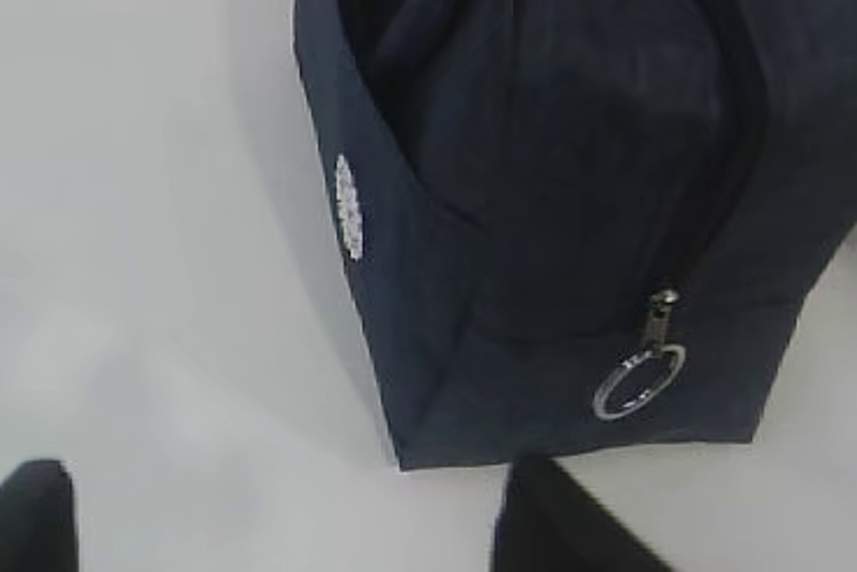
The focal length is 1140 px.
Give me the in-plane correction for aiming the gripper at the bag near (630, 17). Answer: 77 mm right, then 28 mm up
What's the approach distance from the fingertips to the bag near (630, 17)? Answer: 151 mm
